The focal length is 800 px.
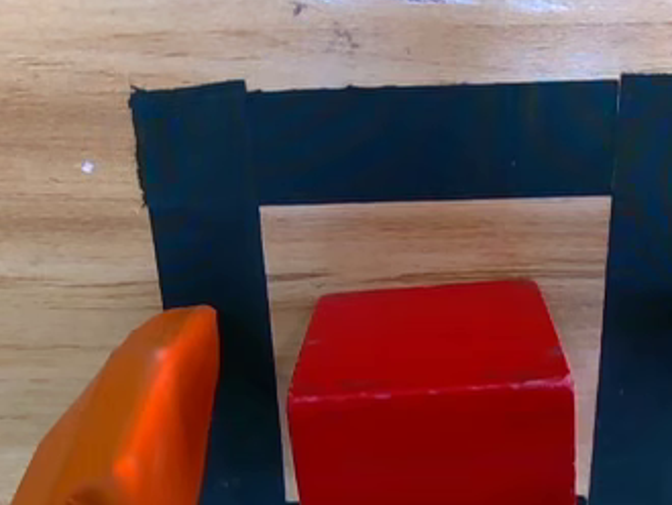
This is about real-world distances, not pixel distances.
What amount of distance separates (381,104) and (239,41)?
26mm

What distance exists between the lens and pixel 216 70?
0.139 meters

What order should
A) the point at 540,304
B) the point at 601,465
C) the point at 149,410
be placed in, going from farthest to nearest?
the point at 601,465
the point at 540,304
the point at 149,410

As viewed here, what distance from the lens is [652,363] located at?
0.482 ft

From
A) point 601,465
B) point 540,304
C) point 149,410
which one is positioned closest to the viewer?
point 149,410

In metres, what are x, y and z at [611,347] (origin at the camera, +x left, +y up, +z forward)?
(-0.052, -0.018, 0.147)

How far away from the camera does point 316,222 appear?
0.476 ft

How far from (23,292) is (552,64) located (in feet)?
0.344

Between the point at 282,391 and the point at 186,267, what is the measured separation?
3.0 centimetres

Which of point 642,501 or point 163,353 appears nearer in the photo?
point 163,353

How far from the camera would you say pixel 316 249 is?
0.147m

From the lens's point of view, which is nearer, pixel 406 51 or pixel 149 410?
pixel 149 410

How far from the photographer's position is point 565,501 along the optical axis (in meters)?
0.113

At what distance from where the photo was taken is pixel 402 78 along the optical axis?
0.136 meters

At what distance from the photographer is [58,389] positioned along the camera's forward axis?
0.161 metres

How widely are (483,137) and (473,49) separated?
15 mm

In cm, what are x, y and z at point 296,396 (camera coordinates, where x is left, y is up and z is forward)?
(0.5, -1.9, 10.9)

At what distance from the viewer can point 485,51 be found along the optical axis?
0.133 meters

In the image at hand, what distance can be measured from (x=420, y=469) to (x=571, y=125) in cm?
6.4

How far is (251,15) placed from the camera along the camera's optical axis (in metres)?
0.135

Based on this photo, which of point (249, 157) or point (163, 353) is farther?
point (249, 157)

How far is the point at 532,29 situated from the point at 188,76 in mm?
58

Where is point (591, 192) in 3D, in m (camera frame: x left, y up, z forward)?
(-0.045, 0.011, 0.138)
